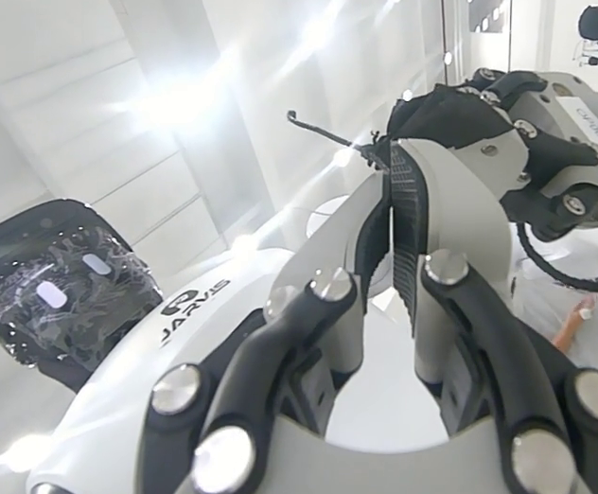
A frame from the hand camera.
Measured from the camera, the farther of the spot at (115,402) and the spot at (311,350) is the spot at (115,402).
Measured from the camera, the farther of the spot at (141,335) and the spot at (531,52) is the spot at (531,52).
Measured from the camera, the farther of the spot at (297,48) and the spot at (529,122) is the spot at (297,48).
Measured point to point, the spot at (529,122) and the spot at (311,350) are 15 centimeters apart.
The z-distance from the camera to the spot at (513,45) is 572 centimeters.
In the real scene, the spot at (115,402) and the spot at (297,48) are separated by 557 centimeters, point to point.
Straight-line distance, the spot at (513,45) to the spot at (141,335): 714 centimeters.
